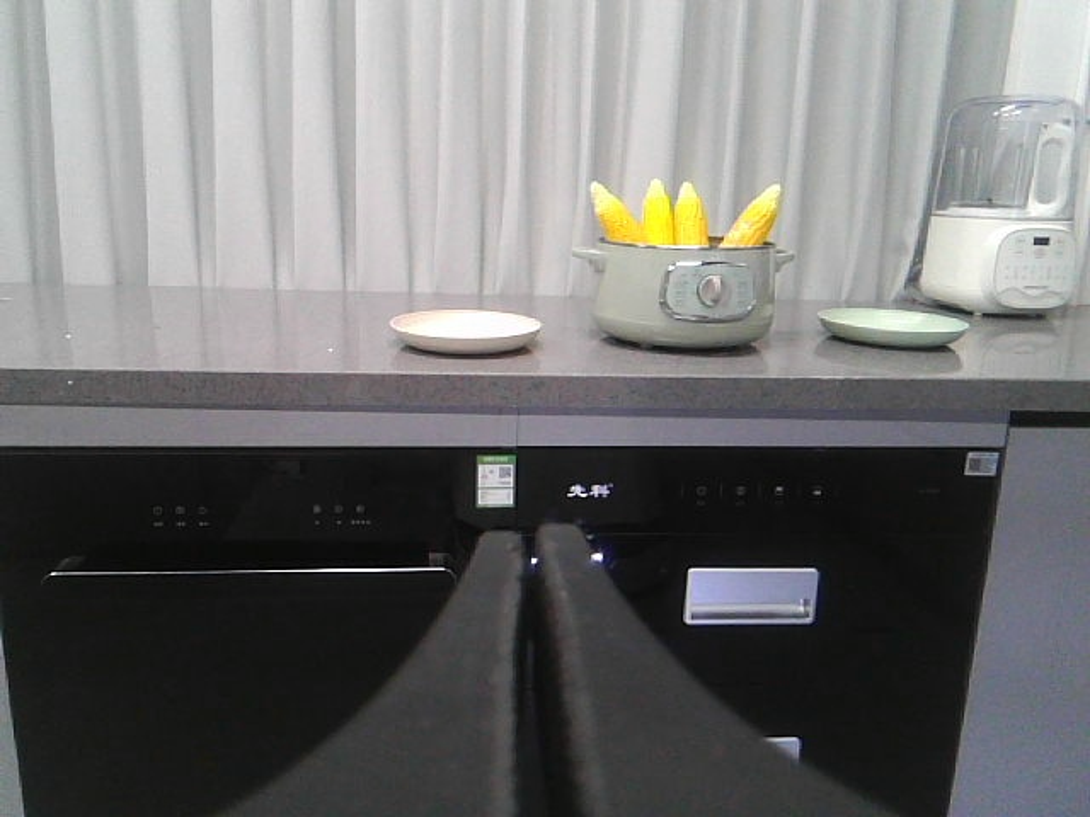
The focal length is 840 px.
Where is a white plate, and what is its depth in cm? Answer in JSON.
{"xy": [440, 331], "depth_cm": 108.4}
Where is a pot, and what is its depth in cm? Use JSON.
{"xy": [665, 297], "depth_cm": 102.0}
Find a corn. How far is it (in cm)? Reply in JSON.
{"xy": [751, 230], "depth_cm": 112.7}
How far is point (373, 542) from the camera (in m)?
0.977
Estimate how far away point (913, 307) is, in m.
1.528
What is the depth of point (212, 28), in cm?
140.6
